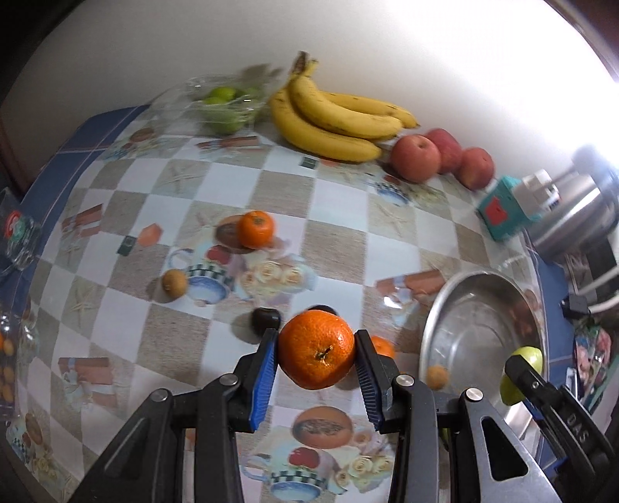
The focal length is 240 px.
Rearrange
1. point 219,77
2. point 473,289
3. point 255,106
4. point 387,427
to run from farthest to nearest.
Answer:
point 219,77, point 255,106, point 473,289, point 387,427

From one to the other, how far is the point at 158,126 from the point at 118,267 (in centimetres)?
27.4

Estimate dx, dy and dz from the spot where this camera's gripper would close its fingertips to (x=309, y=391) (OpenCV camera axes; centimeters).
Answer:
(-0.3, 6.6, 5.3)

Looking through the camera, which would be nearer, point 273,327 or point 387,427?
point 387,427

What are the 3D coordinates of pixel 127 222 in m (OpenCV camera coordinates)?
(-0.221, -0.060, 0.213)

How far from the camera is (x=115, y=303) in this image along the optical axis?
7.03 inches

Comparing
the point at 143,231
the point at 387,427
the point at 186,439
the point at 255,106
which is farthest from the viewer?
the point at 255,106

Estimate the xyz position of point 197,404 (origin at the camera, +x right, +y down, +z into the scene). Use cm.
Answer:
(-3.8, 4.3, 6.2)

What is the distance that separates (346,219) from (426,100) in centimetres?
29.5

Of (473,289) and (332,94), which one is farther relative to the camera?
(332,94)

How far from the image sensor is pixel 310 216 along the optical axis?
0.825 feet

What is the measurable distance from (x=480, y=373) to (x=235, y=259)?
301 millimetres

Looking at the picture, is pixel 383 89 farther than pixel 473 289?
Yes

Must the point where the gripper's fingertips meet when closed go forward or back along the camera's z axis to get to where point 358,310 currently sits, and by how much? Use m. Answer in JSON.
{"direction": "forward", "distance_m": 0.089}

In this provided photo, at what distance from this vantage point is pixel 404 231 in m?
0.266

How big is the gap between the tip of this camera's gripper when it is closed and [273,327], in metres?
0.063

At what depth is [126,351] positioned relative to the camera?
0.538ft

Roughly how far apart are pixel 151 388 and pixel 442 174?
49.3cm

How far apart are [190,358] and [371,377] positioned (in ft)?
0.534

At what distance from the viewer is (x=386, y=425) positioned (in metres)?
0.064

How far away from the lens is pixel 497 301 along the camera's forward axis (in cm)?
24.4

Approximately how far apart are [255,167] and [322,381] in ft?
0.844

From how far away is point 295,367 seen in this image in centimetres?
10.2

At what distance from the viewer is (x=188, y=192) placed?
0.241m

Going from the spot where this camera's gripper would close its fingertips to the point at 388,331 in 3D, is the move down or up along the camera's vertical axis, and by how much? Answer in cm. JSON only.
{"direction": "down", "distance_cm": 2.2}

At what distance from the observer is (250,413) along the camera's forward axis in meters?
0.066

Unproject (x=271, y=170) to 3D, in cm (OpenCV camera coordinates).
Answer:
(-5.1, -12.5, 27.0)
